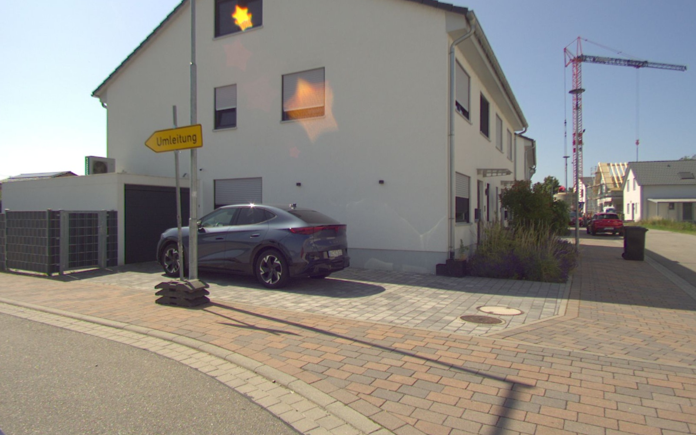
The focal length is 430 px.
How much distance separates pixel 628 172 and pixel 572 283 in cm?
6013

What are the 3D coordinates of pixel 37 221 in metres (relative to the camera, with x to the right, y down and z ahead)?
(-7.21, 0.08, 9.78)

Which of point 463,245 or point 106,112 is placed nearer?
point 463,245

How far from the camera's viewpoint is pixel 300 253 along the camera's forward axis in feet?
25.5

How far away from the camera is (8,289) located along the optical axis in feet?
26.2

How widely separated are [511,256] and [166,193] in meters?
9.64

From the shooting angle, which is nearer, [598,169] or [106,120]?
[106,120]

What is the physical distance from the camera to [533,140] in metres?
27.9

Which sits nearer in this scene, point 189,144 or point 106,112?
point 189,144

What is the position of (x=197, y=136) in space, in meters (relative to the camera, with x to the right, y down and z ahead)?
(-2.25, -1.17, 6.38)

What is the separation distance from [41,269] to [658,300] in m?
12.4

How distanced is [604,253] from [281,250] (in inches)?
509

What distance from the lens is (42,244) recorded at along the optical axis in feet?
31.8

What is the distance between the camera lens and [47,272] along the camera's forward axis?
31.3 feet

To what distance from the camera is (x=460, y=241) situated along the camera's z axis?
11.3 metres

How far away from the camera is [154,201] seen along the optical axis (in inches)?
485

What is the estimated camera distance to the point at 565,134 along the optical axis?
67709 millimetres

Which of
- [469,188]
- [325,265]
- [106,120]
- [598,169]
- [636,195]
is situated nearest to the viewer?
[325,265]

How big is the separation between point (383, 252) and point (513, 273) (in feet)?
9.95

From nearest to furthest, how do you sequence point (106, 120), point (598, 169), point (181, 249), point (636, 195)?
point (181, 249)
point (106, 120)
point (636, 195)
point (598, 169)

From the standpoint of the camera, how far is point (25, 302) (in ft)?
22.8

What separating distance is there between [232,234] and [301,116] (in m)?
4.92

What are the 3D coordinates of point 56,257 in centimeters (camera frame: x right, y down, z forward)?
(-673, 90, 974)
